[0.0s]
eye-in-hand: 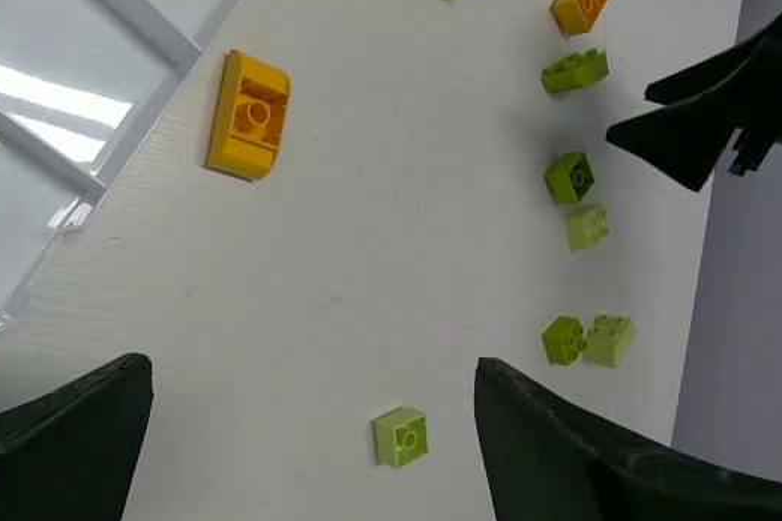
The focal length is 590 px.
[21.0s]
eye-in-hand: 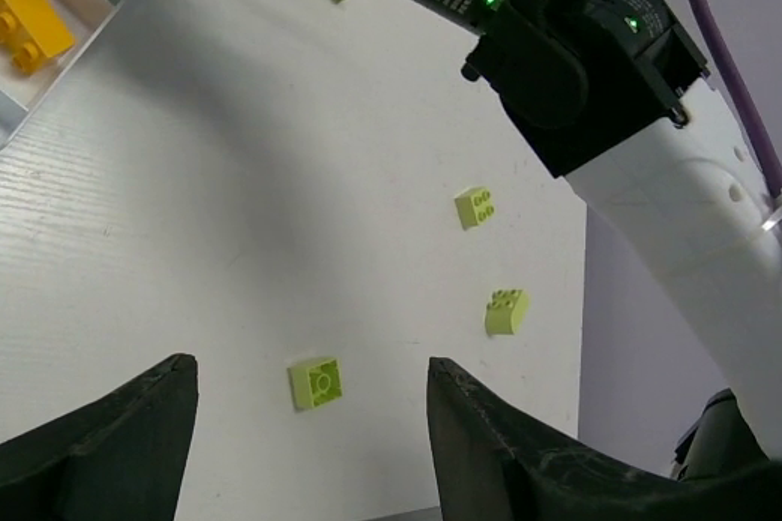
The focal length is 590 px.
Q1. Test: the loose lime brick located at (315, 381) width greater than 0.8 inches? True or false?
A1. True

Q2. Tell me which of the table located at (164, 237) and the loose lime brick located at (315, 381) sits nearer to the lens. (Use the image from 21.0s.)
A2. table

